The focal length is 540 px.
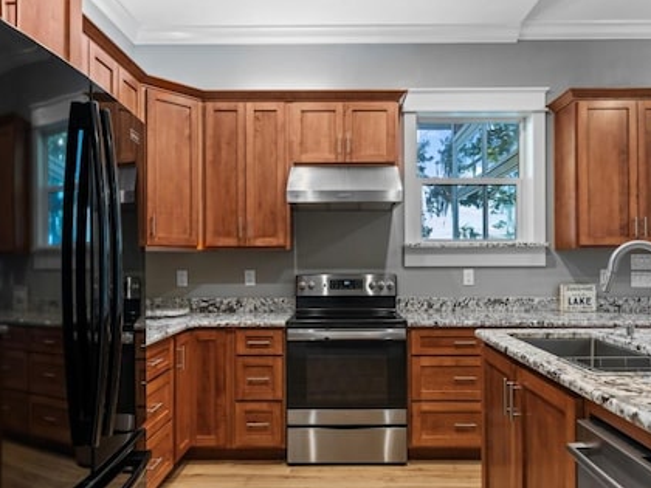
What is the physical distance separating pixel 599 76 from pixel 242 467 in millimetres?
3671

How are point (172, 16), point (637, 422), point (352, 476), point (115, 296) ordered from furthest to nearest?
point (172, 16)
point (352, 476)
point (115, 296)
point (637, 422)

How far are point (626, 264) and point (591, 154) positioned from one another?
918 millimetres

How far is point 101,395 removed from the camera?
1.31 meters

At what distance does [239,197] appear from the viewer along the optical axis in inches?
145

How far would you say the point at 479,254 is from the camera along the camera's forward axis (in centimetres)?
393

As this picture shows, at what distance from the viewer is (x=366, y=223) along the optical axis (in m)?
3.94

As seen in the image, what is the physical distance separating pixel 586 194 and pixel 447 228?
986 millimetres

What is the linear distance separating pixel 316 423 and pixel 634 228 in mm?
2417

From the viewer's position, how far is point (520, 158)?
403 cm

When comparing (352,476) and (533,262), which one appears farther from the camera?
(533,262)

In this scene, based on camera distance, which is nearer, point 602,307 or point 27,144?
point 27,144

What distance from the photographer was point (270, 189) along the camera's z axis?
145 inches

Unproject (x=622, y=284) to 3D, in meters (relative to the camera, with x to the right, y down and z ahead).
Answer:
(2.17, 0.30, 3.87)

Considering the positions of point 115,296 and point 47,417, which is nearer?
point 47,417

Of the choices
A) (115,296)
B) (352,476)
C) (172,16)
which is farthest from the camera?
(172,16)

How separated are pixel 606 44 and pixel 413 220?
6.35ft

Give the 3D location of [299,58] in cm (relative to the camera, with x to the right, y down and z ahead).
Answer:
(-18, -135, 397)

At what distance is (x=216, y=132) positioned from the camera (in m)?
3.70

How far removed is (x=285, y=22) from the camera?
151 inches

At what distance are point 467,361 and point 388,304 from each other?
2.41ft

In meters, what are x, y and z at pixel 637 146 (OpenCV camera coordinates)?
(2.07, -0.64, 3.52)

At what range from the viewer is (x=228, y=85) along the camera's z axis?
4.01 metres
